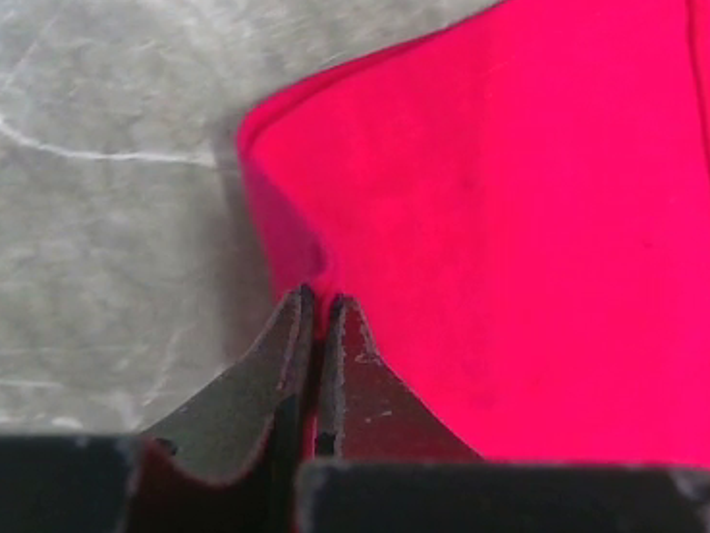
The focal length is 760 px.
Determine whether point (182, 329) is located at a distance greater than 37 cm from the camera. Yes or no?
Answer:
no
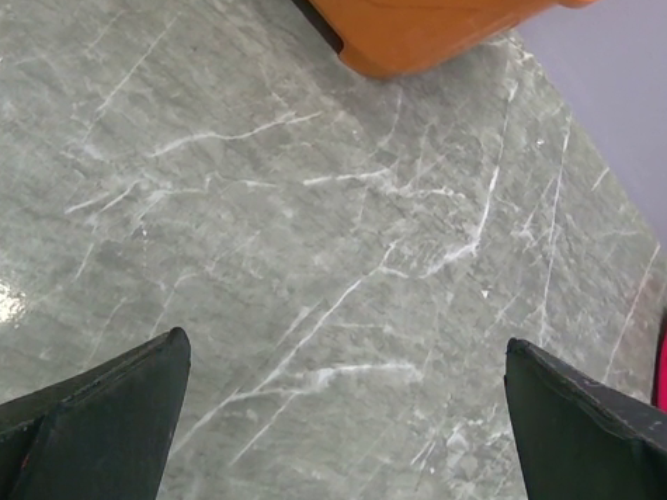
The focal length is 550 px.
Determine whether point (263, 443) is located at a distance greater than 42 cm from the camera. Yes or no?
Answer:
no
